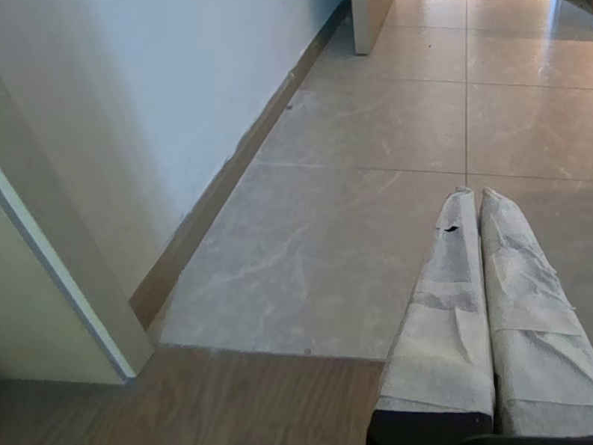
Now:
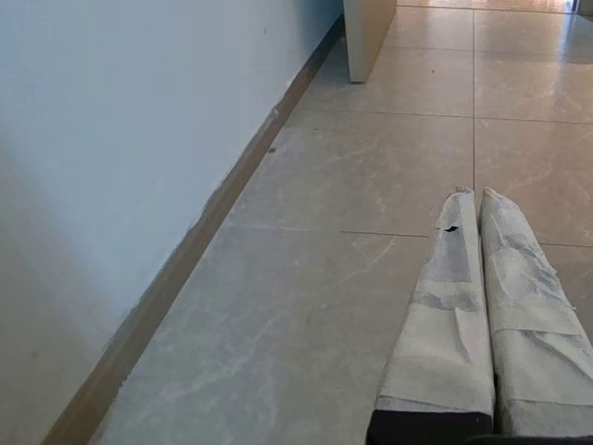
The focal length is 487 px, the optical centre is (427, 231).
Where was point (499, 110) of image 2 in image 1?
[489, 77]
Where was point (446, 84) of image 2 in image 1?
[441, 56]
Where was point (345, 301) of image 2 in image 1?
[358, 217]
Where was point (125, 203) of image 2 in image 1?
[183, 127]
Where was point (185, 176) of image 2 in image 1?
[223, 115]
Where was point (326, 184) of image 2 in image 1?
[338, 133]
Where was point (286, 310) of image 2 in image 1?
[310, 223]
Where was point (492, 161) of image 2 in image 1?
[482, 116]
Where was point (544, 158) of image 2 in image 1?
[527, 114]
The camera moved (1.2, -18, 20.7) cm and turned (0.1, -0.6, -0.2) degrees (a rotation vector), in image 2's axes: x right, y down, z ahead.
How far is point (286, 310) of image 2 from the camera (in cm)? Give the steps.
Same point in image 1: (310, 223)
Lens distortion: small
With the camera's turn undone = (310, 223) rotated by (-0.1, 0.6, 0.2) degrees = (315, 223)
Parallax in y = 223 − 310 = -87 px
Pixels from centre = 223 − 231 = -8 px
Depth = (focal length × move down − pixels from centre × move ahead) ÷ parallax = (487 × (-18) − (-8) × 20.7) ÷ (-87) = (-8766 − (-165.6)) ÷ (-87) = -8600.4 ÷ (-87) = 98.9 cm
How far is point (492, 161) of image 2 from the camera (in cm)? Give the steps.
Same point in image 1: (482, 116)
Lens distortion: small
With the camera's turn undone = (482, 116) rotated by (-0.1, 0.6, 0.2) degrees = (488, 117)
Parallax in y = 117 − 161 = -44 px
Pixels from centre = 117 − 231 = -114 px
Depth = (focal length × move down − pixels from centre × move ahead) ÷ parallax = (487 × (-18) − (-114) × 20.7) ÷ (-44) = (-8766 − (-2359.8)) ÷ (-44) = -6406.2 ÷ (-44) = 145.6 cm
